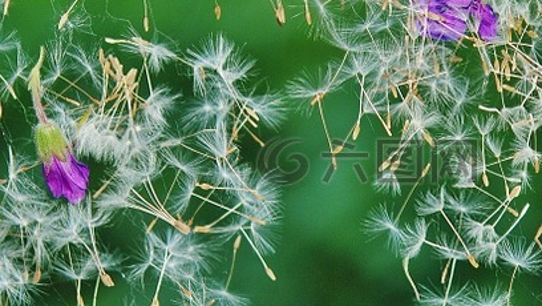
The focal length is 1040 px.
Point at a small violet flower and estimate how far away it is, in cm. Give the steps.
Position in the image: (56, 149)
Opposite edges: (32, 67), (73, 202)
Size in pixels = sqrt((73 - 32)^2 + (202 - 67)^2) = 141 px
Physical size: about 2.0 cm
Depth = focal length * physical size / size in pixels = 1040 * 2.0 / 141 = 14.8 cm
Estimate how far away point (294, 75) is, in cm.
15.1
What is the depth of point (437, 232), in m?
0.151
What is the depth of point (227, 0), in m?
0.152
